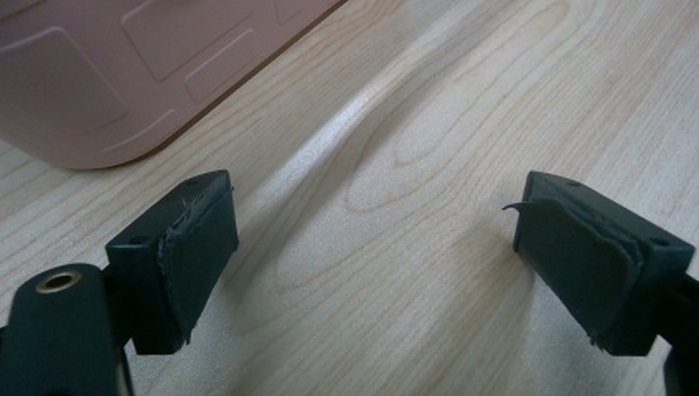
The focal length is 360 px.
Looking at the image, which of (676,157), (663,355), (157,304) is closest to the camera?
(157,304)

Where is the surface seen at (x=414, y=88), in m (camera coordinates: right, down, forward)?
(0.023, -0.039, 0.126)

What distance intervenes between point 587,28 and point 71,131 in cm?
17.8

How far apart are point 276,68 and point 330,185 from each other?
0.051 meters

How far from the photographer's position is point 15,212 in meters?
0.106

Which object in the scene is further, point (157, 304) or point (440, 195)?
point (440, 195)

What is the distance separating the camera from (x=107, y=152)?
102 millimetres

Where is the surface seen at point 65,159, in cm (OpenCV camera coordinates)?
(-8.0, -1.1, 10.0)

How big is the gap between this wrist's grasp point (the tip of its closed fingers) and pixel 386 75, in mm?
49

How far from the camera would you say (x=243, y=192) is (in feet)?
0.356

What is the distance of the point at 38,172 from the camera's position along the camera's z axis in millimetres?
111

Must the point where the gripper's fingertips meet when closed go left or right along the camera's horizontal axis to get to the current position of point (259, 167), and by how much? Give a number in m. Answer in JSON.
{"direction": "left", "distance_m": 0.038}

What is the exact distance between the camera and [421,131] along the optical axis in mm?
118

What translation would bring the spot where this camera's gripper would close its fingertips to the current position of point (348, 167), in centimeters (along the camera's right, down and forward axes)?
(-1.0, -1.2, 0.1)

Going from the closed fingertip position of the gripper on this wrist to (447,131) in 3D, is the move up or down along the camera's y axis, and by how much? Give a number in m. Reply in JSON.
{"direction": "up", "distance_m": 0.024}

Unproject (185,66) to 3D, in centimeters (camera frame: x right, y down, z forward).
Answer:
(-4.6, -3.7, 9.9)

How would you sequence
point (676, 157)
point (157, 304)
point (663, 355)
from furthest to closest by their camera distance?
point (676, 157) > point (663, 355) > point (157, 304)

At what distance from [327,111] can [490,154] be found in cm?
5.5

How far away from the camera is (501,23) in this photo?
0.457 ft

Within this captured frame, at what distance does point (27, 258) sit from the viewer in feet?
0.327

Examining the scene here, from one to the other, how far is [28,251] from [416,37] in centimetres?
14.4

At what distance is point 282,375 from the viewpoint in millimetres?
88

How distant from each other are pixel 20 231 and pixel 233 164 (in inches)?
2.48

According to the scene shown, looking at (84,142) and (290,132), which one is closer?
(84,142)

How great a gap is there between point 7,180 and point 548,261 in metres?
0.155

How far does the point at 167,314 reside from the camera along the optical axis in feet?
0.211

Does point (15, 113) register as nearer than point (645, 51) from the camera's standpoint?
Yes
